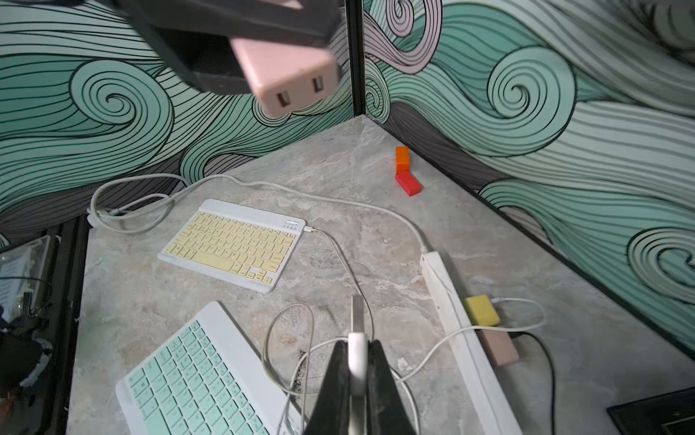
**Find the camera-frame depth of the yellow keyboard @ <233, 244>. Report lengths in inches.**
18.7 in

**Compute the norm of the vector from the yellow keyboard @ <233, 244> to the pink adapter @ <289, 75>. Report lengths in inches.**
17.0 in

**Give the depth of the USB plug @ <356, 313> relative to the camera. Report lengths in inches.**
4.1 in

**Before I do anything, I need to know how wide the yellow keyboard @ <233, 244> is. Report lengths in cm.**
15.8 cm

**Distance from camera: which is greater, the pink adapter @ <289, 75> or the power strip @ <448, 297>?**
the power strip

